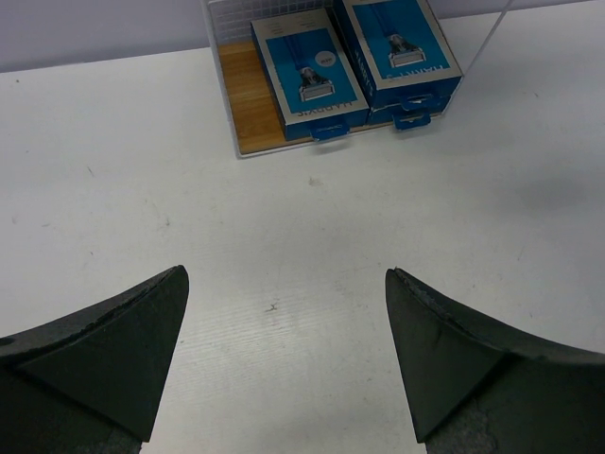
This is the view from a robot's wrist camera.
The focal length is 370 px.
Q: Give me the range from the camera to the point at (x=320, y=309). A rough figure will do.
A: 43 centimeters
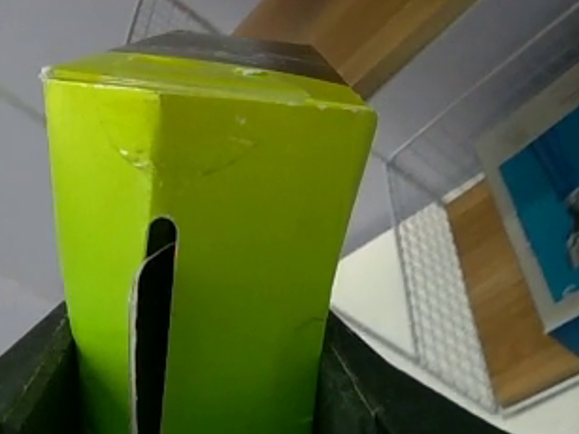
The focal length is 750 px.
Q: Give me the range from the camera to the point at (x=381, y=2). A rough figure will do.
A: 35 centimeters
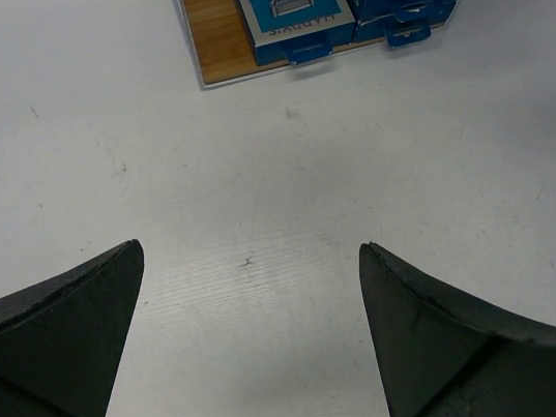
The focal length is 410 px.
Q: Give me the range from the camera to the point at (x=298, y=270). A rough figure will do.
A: 41 centimeters
